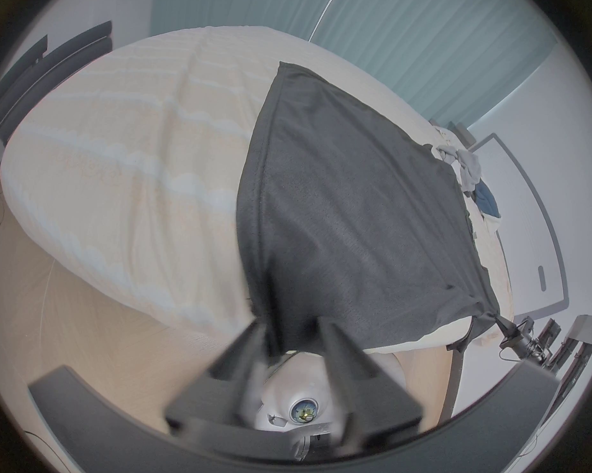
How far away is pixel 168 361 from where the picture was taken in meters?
0.32

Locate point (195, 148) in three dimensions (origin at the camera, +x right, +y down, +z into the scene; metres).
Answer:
(-0.079, -0.069, 0.108)

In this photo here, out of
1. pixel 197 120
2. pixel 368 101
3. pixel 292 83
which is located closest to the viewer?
pixel 197 120

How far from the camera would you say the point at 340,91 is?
11.08 inches

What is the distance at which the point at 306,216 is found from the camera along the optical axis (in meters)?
0.13

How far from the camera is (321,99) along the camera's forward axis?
0.23m

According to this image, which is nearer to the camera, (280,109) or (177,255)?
(177,255)

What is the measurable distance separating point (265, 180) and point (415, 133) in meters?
0.60

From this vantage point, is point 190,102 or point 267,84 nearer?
point 190,102

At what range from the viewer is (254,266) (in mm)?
106

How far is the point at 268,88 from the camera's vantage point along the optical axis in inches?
7.07

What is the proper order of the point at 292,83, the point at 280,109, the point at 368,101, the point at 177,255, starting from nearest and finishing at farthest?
the point at 177,255, the point at 280,109, the point at 292,83, the point at 368,101

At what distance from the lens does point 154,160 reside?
90mm

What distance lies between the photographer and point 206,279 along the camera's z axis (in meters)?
0.09

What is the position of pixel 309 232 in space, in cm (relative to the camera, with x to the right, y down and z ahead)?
(1.0, -0.3, 12.8)

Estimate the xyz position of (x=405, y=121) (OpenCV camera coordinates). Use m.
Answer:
(0.382, -0.399, 0.438)

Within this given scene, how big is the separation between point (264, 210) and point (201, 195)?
1.82 inches

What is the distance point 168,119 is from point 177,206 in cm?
9.6

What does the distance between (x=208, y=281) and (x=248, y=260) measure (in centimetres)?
2.7

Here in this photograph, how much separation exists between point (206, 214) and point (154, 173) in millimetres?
52

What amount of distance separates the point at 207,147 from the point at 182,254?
0.284ft

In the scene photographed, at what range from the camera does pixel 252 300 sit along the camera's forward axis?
103mm

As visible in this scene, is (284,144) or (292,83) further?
(292,83)
